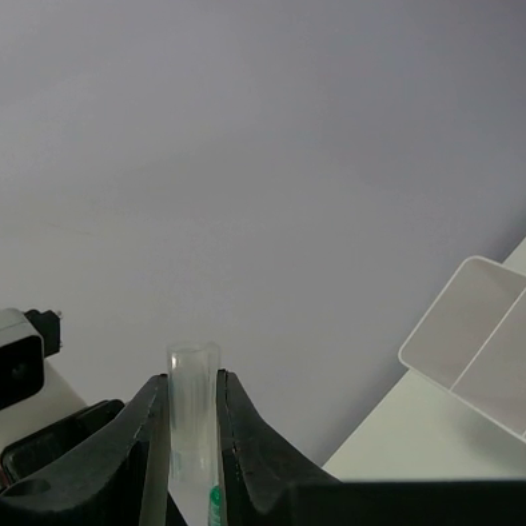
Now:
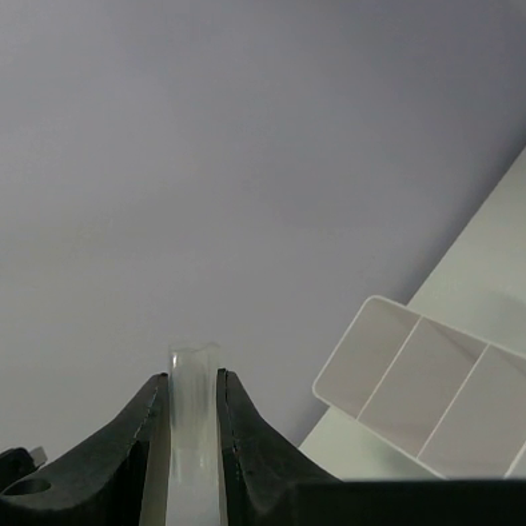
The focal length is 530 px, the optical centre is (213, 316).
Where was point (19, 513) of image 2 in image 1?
on the gripper
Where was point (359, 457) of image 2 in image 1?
[439, 431]
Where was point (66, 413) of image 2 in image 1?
[130, 372]
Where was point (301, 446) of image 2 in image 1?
[371, 417]
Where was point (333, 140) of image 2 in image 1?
[425, 87]
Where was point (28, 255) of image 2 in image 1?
[96, 209]
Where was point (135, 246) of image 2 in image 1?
[206, 201]
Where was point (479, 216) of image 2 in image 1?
out of view
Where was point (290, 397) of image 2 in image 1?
[361, 365]
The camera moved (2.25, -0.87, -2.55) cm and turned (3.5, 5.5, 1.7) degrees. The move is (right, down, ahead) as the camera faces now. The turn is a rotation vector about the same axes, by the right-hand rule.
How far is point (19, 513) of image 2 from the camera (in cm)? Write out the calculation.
Match in image 1: it moves with the camera, so can't triangulate
Estimated depth ~ 4.2 cm
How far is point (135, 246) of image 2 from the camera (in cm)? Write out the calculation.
Match in image 1: (206, 201)
Lens distortion: small
With the camera's turn undone = (206, 201) rotated by (-3.5, -5.5, -1.7) degrees = (152, 235)
Disparity in x = 152 - 135 = 17 px
Pixels from centre = 152 - 213 = -61 px
Depth = (focal length * move right - pixels from centre * move ahead) / disparity = (530 * 2.25 - (-61) * (-2.55)) / 17 = (1192.5 - 155.55) / 17 = 1036.95 / 17 = 61.0 cm
